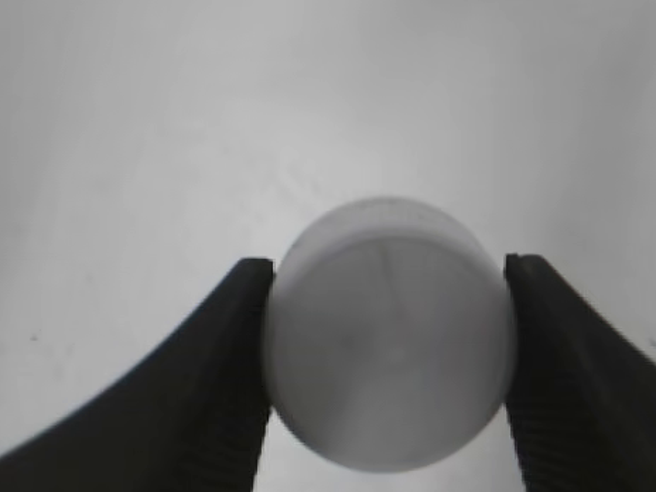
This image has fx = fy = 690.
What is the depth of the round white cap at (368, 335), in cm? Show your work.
Actual size: about 3.8 cm
Edges: (263, 335), (513, 335)
Size in pixels = 513 - 263 = 250 px
Distance = focal length * actual size / size in pixels = 690 * 3.8 / 250 = 10.5 cm
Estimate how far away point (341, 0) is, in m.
0.271
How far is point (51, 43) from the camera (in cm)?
27.8
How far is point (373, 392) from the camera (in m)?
0.103
